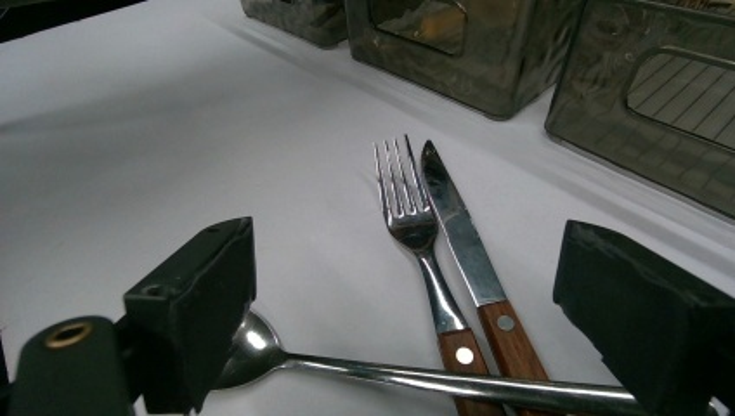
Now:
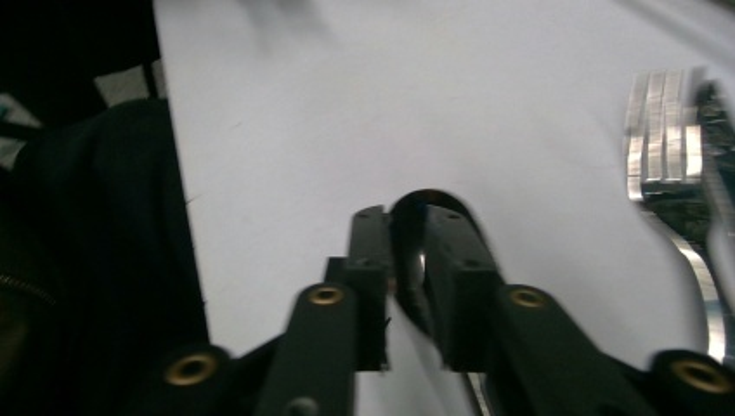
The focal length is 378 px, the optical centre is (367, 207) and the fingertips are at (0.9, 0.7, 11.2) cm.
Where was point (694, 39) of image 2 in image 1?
[423, 115]
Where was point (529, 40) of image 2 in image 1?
[313, 131]
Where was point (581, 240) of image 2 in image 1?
[356, 269]
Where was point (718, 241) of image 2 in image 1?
[442, 249]
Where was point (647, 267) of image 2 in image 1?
[400, 278]
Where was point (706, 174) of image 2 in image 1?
[432, 202]
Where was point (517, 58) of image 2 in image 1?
[304, 145]
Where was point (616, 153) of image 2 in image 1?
[377, 201]
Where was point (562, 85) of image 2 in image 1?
[338, 159]
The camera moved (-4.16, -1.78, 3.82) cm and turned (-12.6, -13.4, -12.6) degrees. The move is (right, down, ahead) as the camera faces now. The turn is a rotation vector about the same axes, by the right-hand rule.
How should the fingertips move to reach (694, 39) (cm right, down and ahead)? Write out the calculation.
In image 1: (423, 115)
Lens distortion: small
With the camera's turn undone = (423, 115) rotated by (12.6, 13.4, 12.6) degrees = (560, 38)
Shift in x = 560 - 694 = -134 px
Pixels from centre = 560 - 367 = 193 px
Depth = (focal length · move right - pixels from centre · move ahead) / shift = (378 · (-4.16) - 193 · 3.82) / (-134) = (-1572.48 - 737.26) / (-134) = -2309.74 / (-134) = 17.2 cm
Right of the camera ≈ 15.0 cm
Down from the camera ≈ -7.8 cm
Offset = (right, down, depth) - fingertips = (15.0, -7.8, 17.2) - (0.9, 0.7, 11.2) = (14.1, -8.5, 6.0) cm
If I closed now, would that point be between the fingertips? no
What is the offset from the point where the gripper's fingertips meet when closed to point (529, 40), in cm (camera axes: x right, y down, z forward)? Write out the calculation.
In image 1: (313, 131)
Lens distortion: small
With the camera's turn undone = (313, 131) rotated by (12.6, 13.4, 12.6) degrees = (430, 38)
Shift in x = 430 - 529 = -99 px
Pixels from centre = 430 - 367 = 63 px
Depth = (focal length · move right - pixels from centre · move ahead) / shift = (378 · (-4.16) - 63 · 3.82) / (-99) = (-1572.48 - 240.66) / (-99) = -1813.14 / (-99) = 18.3 cm
Right of the camera = (x - centre x) · depth / focal length = (529 - 367) · 18.3 / 378 = 7.8 cm
Down from the camera = (y - centre y) · depth / focal length = (40 - 207) · 18.3 / 378 = -8.1 cm
Offset = (right, down, depth) - fingertips = (7.8, -8.1, 18.3) - (0.9, 0.7, 11.2) = (6.9, -8.8, 7.1) cm
If I closed now, would that point be between the fingertips? no
